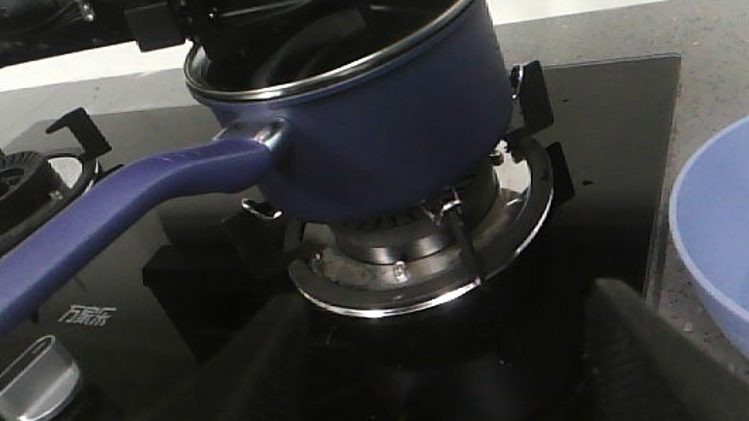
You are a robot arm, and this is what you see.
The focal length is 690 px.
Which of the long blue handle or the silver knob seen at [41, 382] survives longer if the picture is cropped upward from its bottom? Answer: The long blue handle
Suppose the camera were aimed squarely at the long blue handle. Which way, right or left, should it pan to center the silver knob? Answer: Left
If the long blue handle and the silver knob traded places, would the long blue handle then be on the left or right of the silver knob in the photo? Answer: Left
